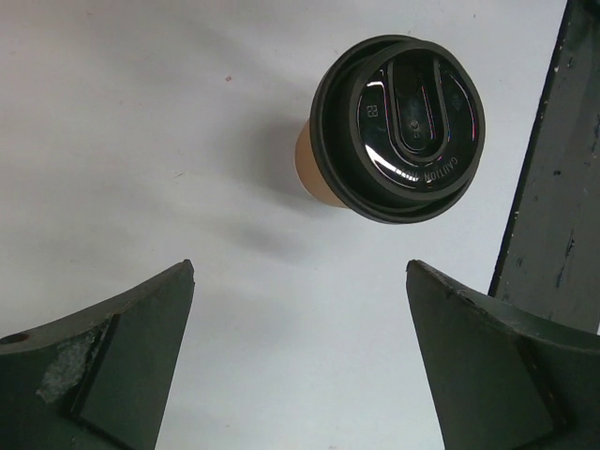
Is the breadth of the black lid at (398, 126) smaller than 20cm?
yes
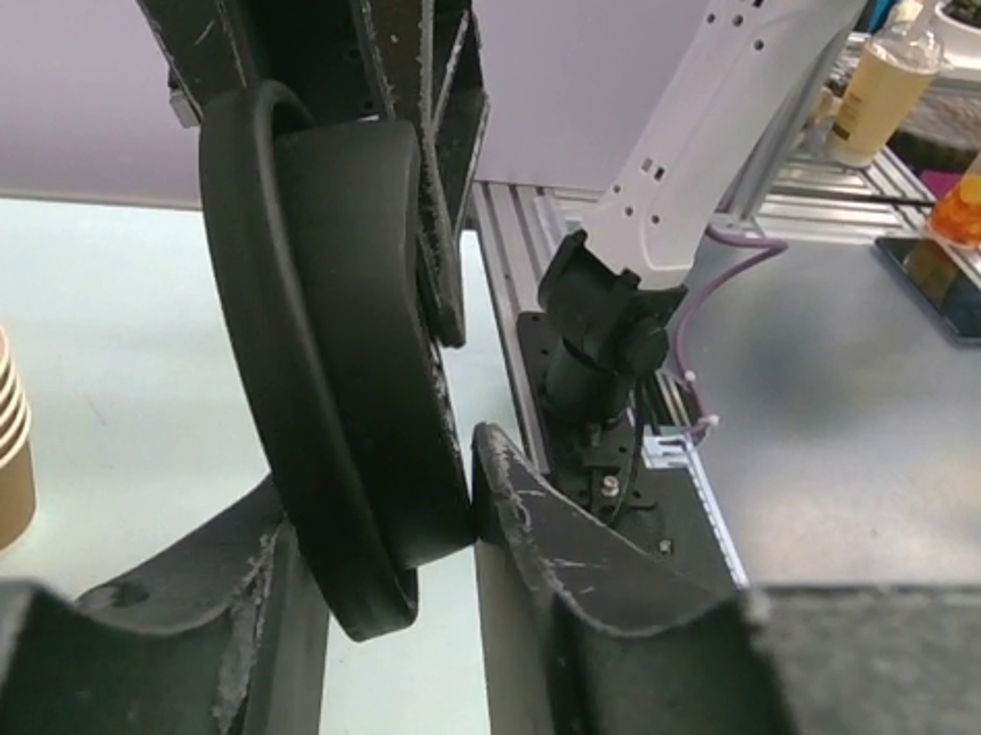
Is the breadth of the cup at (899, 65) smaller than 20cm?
yes
